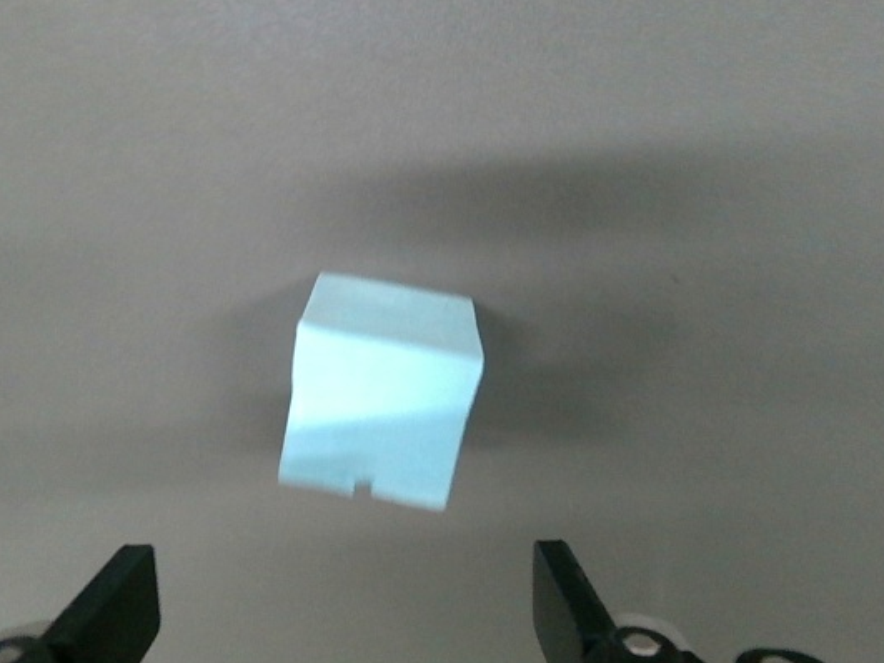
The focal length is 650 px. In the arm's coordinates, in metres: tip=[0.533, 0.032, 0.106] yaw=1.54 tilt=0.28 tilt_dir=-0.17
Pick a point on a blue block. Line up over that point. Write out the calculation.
Blue block: at (383, 392)
Where the gripper would land: (363, 467)
Error right in the image ≈ 0.007 m
Error up in the image ≈ 0.027 m
Image right, in the arm's axes = (cos(yaw), sin(yaw)) = (cos(1.54), sin(1.54)) = (0.031, 1.000)
Image up, in the arm's axes = (-sin(yaw), cos(yaw)) = (-1.000, 0.031)
Move = error right · image right + error up · image up = 0.007 · (0.031, 1.000) + 0.027 · (-1.000, 0.031) = (-0.027, 0.008) m
Target = tip + move = (0.533, 0.032) + (-0.027, 0.008) = (0.506, 0.040) m
Length of the move = √((-0.027)² + 0.008²) = 0.028 m
Lined up before the move (within 0.02 m)? 0.028 ≥ 0.02, so no
